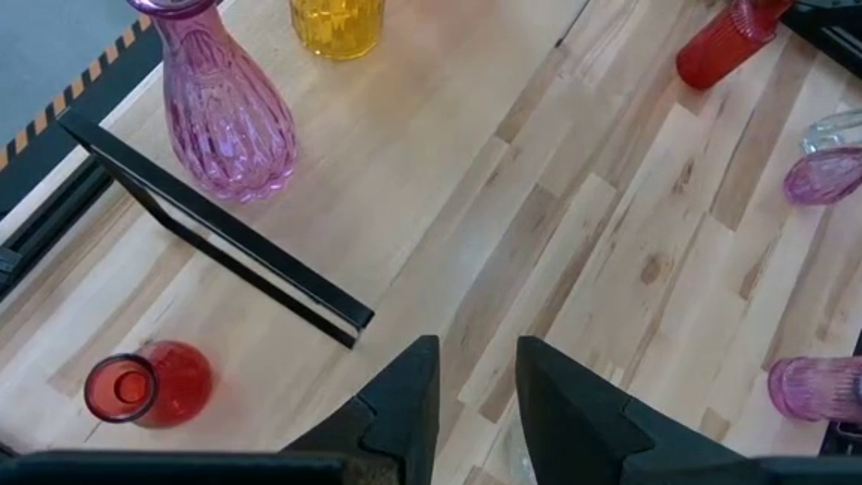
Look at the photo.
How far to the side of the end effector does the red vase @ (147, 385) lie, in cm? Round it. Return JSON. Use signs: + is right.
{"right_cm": -20}
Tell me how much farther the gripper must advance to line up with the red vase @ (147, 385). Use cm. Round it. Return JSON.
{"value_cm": 17}
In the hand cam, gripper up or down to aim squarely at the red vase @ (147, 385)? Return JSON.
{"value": "down"}
